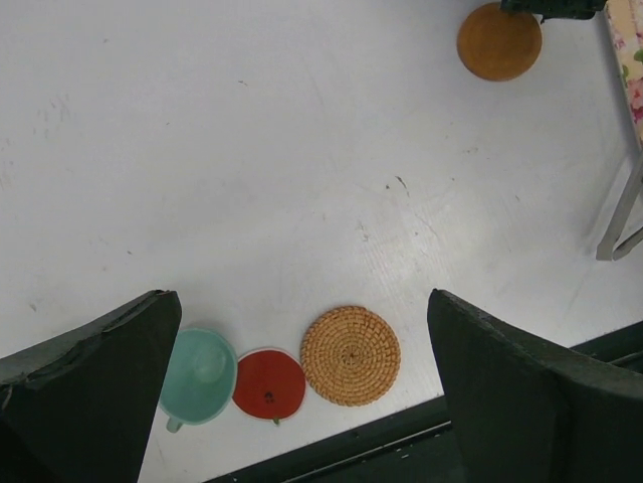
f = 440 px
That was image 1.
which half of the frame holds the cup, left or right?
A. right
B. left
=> B
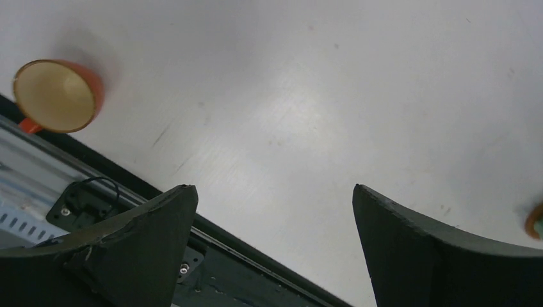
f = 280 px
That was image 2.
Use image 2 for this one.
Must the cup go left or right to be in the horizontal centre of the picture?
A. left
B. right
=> B
